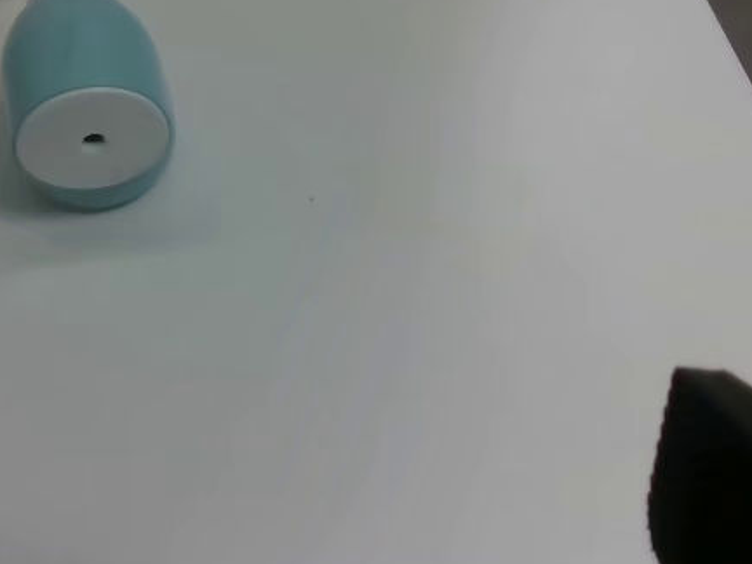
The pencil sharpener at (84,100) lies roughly 282mm from the fingertips.
